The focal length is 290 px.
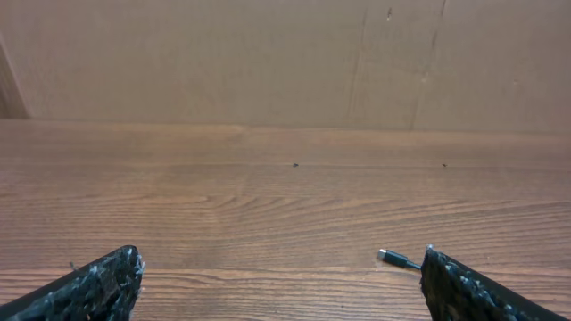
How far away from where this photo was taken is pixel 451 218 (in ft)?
1.254

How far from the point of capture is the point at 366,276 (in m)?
0.295

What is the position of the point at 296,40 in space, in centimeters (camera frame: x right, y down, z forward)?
(1.9, -22.8, 54.8)

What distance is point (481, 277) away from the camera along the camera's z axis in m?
0.073

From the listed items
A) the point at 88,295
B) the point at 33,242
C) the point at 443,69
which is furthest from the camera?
the point at 443,69

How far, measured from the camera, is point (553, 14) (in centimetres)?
54.2

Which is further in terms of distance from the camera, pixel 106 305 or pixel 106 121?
pixel 106 121

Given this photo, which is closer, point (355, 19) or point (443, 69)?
point (355, 19)

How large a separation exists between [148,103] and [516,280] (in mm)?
648

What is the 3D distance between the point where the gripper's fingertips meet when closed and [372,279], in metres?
0.232

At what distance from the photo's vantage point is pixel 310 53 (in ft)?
1.833

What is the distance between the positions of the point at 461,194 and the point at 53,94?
767 millimetres

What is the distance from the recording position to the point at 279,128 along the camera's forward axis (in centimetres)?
60.9

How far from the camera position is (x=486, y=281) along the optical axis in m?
0.071

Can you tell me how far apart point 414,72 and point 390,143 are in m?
0.153

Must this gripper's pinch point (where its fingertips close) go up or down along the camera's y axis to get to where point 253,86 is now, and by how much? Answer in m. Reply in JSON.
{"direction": "up", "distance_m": 0.185}

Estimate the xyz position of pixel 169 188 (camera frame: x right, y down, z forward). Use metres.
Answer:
(-0.166, 0.039, 0.411)

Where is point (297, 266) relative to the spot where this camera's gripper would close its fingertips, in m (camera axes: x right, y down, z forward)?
(0.012, 0.077, 0.208)

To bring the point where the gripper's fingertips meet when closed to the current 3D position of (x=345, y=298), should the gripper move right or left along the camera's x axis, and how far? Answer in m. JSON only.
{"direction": "right", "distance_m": 0.057}

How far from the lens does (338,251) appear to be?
0.323 metres

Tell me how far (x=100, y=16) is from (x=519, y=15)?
775mm

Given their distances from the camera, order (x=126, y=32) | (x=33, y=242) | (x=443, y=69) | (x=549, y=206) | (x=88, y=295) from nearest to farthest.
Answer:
(x=88, y=295), (x=33, y=242), (x=549, y=206), (x=126, y=32), (x=443, y=69)

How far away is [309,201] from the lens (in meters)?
0.399

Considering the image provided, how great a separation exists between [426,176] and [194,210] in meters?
0.363

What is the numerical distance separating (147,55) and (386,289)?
557 mm

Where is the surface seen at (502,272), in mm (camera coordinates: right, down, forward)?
(231, 119, 307)

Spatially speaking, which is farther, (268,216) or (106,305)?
(268,216)
